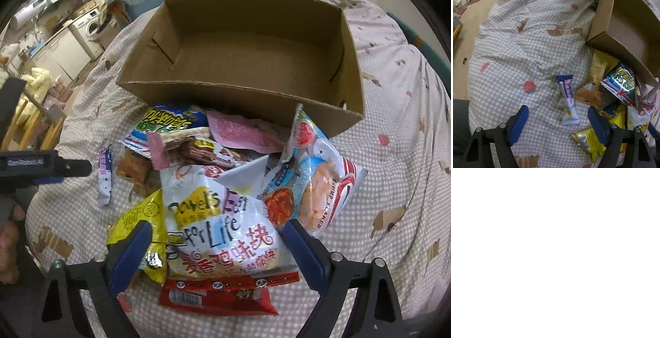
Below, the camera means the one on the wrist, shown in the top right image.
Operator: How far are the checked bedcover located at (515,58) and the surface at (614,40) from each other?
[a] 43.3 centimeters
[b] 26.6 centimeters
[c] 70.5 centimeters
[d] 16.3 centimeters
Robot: d
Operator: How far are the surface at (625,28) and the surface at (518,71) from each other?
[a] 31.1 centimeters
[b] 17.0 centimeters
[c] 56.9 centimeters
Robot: a
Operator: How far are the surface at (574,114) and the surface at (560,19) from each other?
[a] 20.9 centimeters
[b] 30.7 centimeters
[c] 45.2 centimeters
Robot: a
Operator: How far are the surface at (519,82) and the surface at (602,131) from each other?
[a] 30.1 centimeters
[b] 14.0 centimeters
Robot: b
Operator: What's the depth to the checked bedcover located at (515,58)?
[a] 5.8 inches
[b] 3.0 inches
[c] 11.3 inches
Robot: a
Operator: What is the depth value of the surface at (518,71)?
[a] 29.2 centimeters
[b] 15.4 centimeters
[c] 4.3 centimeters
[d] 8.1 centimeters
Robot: b
